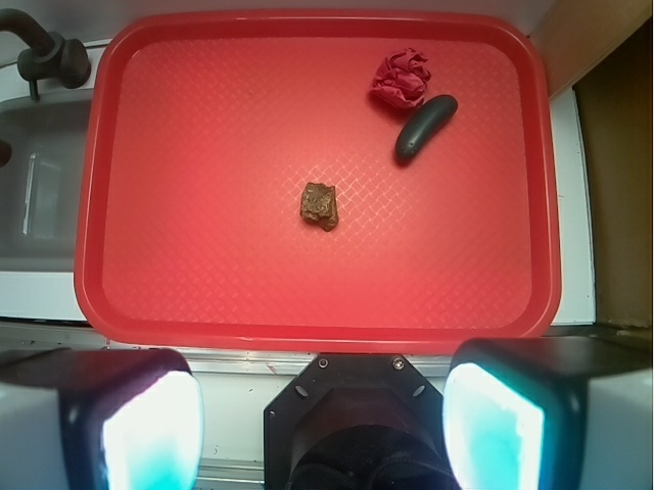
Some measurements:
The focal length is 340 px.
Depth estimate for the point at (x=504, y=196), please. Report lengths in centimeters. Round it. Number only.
29
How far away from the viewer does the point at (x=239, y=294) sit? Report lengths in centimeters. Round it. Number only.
29
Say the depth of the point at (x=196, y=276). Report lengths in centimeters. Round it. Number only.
29
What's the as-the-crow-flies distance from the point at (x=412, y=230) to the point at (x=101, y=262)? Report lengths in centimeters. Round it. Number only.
28
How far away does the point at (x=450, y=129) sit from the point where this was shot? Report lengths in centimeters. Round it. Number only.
30
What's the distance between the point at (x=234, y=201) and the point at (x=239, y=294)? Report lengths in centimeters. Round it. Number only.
8
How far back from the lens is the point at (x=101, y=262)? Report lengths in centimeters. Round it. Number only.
29
